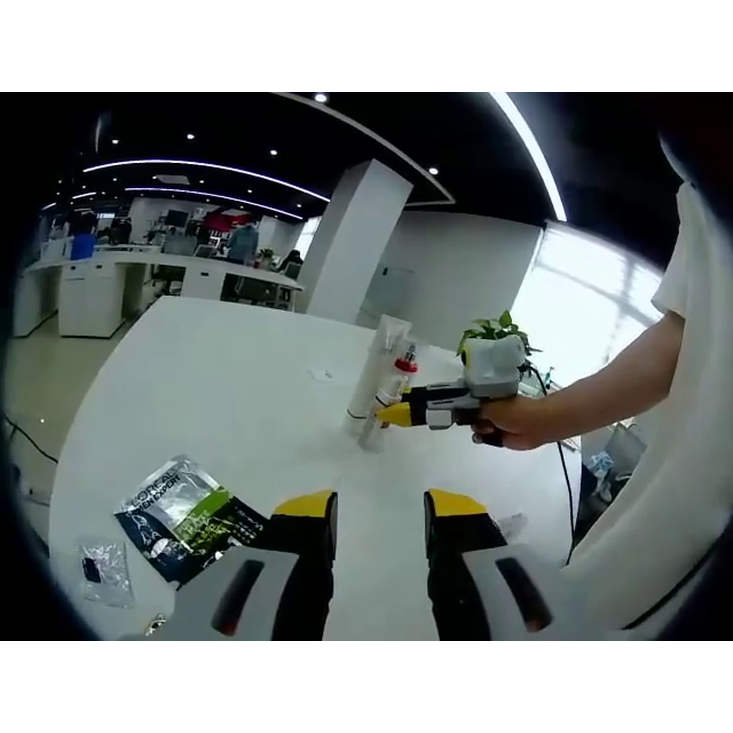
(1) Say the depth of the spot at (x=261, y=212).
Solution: 4.20 m
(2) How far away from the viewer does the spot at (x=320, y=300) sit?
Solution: 2.51 m
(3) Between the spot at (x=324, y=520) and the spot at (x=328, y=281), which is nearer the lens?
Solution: the spot at (x=324, y=520)
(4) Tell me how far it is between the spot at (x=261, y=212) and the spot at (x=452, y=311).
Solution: 5.04 m
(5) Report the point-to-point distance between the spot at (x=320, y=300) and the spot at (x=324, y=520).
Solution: 2.67 m
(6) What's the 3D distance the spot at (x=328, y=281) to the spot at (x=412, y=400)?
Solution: 2.47 m
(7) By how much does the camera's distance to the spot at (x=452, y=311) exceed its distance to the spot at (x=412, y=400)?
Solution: 2.38 m
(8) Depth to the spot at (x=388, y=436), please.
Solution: 0.39 m
